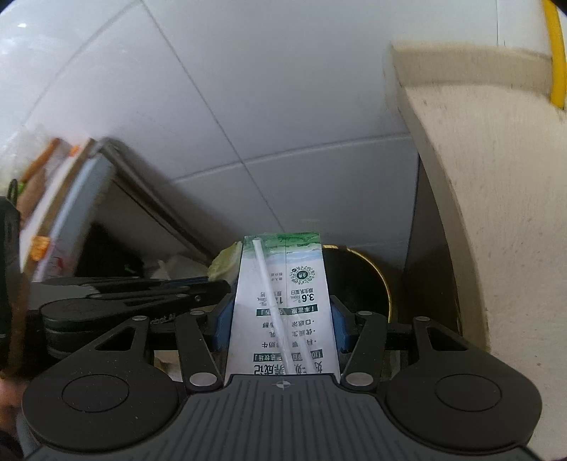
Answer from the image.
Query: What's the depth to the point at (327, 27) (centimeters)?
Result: about 17.9 centimetres
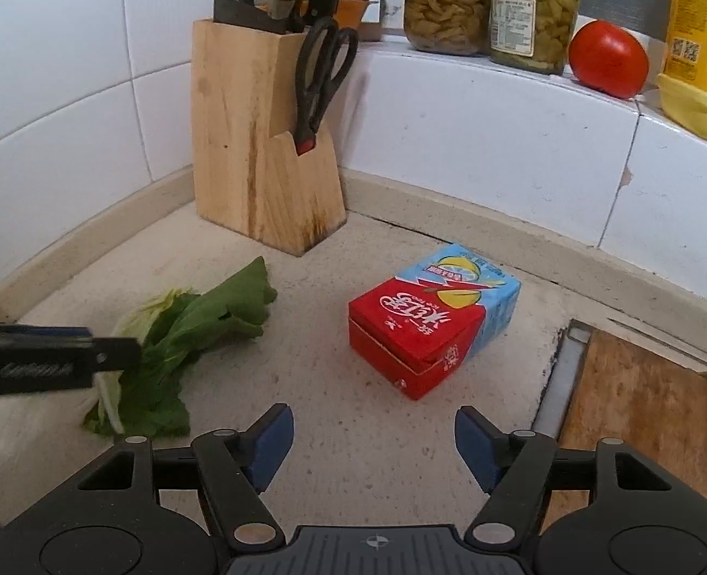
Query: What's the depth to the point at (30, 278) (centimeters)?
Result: about 31.2 centimetres
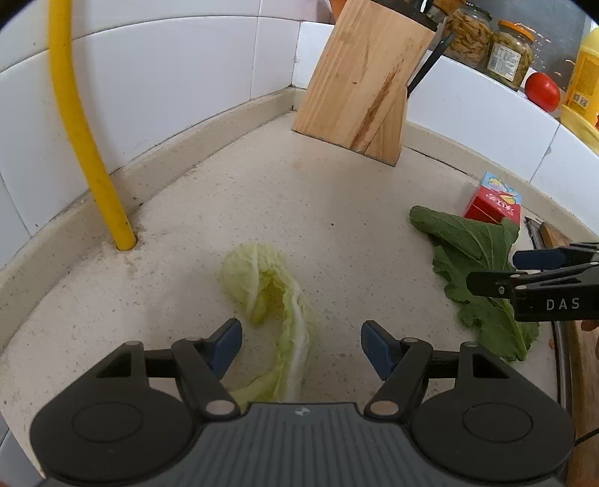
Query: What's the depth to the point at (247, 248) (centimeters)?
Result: about 17.9 centimetres
